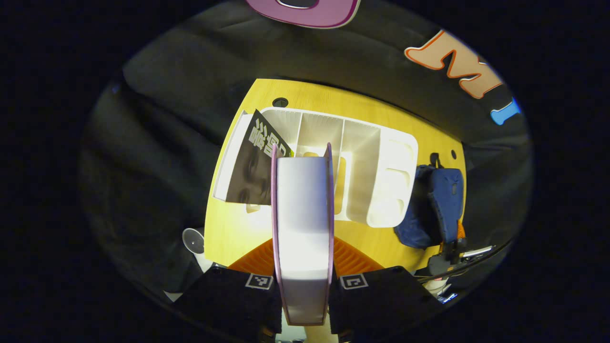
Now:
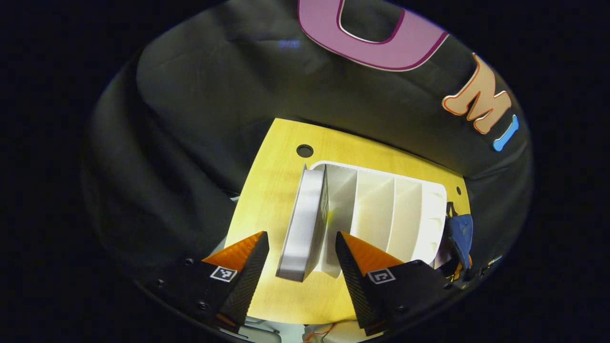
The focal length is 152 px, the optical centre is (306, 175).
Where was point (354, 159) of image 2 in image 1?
[330, 108]
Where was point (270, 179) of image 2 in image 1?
hidden
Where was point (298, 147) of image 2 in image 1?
[274, 101]
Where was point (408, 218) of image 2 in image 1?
[370, 165]
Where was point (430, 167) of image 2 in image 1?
[419, 124]
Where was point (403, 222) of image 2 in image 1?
[366, 170]
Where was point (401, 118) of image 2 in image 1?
[373, 71]
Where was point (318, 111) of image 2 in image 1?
[289, 68]
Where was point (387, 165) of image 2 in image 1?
[365, 116]
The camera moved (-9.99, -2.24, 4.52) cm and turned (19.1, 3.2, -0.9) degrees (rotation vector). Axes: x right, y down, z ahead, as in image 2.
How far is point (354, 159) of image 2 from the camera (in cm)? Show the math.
In image 1: (330, 108)
Lens distortion: too large to triangulate
Depth ≈ 45.6 cm
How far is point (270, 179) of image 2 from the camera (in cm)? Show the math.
In image 1: hidden, so can't triangulate
Depth ≈ 39.3 cm
